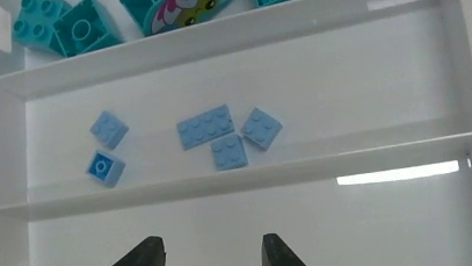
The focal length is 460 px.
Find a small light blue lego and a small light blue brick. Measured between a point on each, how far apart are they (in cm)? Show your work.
Small light blue lego: pixel (215, 123), depth ≈ 25.9 cm
Small light blue brick: pixel (108, 129), depth ≈ 27.2 cm
Difference in the image plane ≈ 6.4 cm
Depth difference = 27.2 - 25.9 = 1.3 cm
Straight-line distance = √(difference in the image plane² + depth difference²) = √(6.4² + 1.3²) = 6.5 cm
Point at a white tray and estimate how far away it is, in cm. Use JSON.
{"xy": [361, 65], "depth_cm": 24.2}
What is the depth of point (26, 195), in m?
0.294
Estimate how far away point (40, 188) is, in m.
0.293
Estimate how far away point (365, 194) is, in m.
0.232
